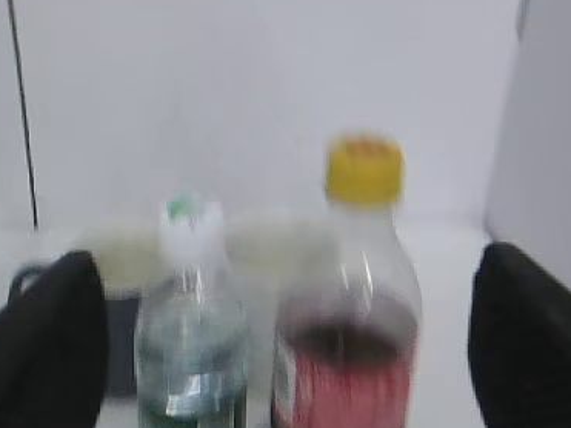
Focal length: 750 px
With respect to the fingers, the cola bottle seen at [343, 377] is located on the right.
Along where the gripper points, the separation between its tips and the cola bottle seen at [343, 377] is 0.135 metres.
